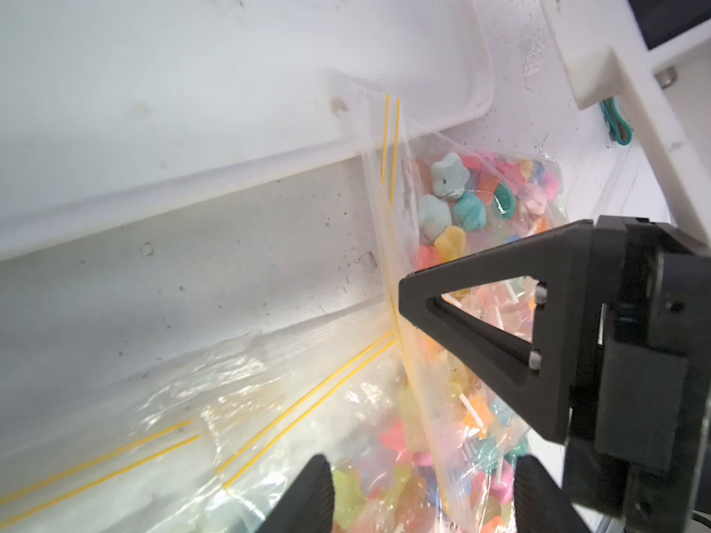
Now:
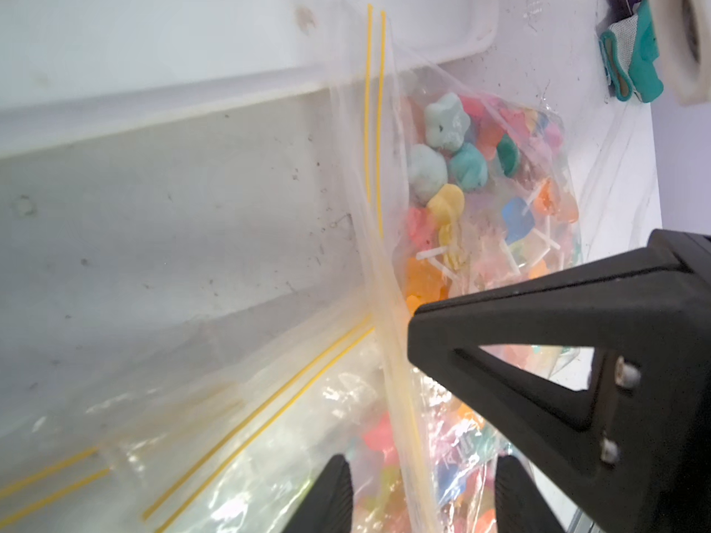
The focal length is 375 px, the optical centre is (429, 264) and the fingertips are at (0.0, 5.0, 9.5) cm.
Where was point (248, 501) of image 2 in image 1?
[287, 474]
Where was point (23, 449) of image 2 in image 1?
[136, 419]
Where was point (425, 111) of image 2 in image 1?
[431, 168]
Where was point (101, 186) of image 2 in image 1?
[194, 235]
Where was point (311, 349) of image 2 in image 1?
[337, 359]
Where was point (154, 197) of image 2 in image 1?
[227, 242]
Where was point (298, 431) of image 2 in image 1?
[327, 425]
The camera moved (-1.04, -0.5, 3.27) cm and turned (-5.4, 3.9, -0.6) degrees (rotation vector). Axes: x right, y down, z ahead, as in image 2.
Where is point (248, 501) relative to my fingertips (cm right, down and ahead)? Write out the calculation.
Match in image 1: (287, 474)
Lens distortion: small
Corrected for the turn = (287, 474) rotated by (5.4, -3.9, 0.6) degrees = (262, 433)
Disparity in y = 433 - 501 = -68 px
Pixels from centre = 433 - 264 = 169 px
Depth = (focal length · move down - pixels from centre · move ahead) / disparity = (375 · (-0.5) - 169 · 3.27) / (-68) = (-187.5 - 552.63) / (-68) = -740.13 / (-68) = 10.9 cm
Right of the camera ≈ -5.2 cm
Down from the camera ≈ 6.4 cm
From the fingertips = (right, down, depth) - fingertips = (-5.2, 6.4, 10.9) - (0.0, 5.0, 9.5) = (-5.2, 1.4, 1.4) cm
Is that point where the fingertips would close? no
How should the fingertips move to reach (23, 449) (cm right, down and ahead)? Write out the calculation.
Match in image 1: (136, 419)
Lens distortion: small
Corrected for the turn = (136, 419) rotated by (5.4, -3.9, 0.6) degrees = (102, 383)
Disparity in x = 102 - 23 = 79 px
Pixels from centre = 102 - 429 = -327 px
Depth = (focal length · move right - pixels from centre · move ahead) / disparity = (375 · (-1.04) - (-327) · 3.27) / 79 = (-390 - (-1069.29)) / 79 = 679.29 / 79 = 8.6 cm
Right of the camera ≈ -9.4 cm
Down from the camera ≈ 4.0 cm
From the fingertips = (right, down, depth) - fingertips = (-9.4, 4.0, 8.6) - (0.0, 5.0, 9.5) = (-9.4, -1.0, -0.9) cm
Is that point where the fingertips would close? no
